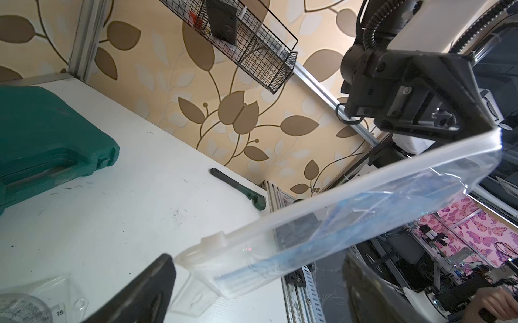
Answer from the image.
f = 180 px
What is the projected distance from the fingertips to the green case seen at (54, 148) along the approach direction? 208 millimeters
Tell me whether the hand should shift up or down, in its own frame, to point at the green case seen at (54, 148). down
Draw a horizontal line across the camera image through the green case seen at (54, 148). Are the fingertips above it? no
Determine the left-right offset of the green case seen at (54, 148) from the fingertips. left: 330 millimeters
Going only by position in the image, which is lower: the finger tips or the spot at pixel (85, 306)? the spot at pixel (85, 306)
